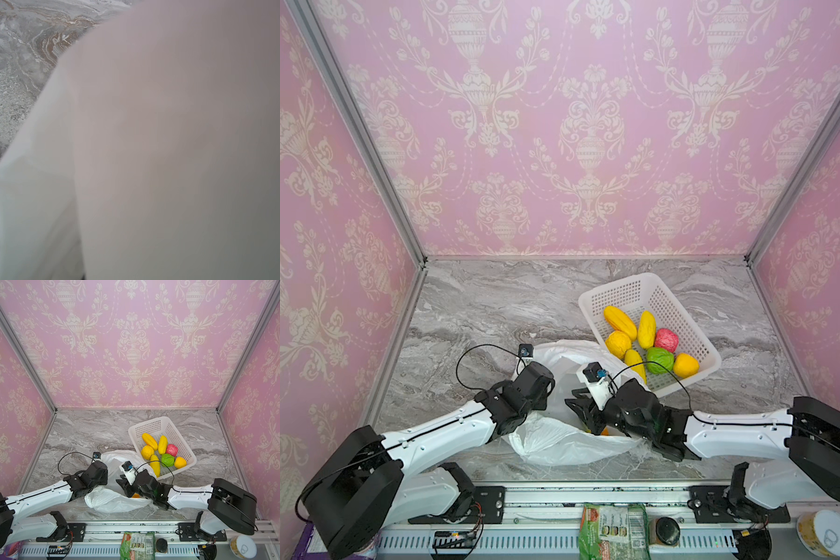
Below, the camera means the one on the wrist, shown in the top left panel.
What's the depth of the spot at (20, 27) in this frame?
16.2 cm.
I'm trying to figure out if the spot at (17, 90) or the spot at (32, 22) is closer to the camera. Which?
The spot at (17, 90) is the nearer one.
Need the closer of the spot at (38, 14) and the spot at (18, 79) to the camera.
The spot at (18, 79) is closest.
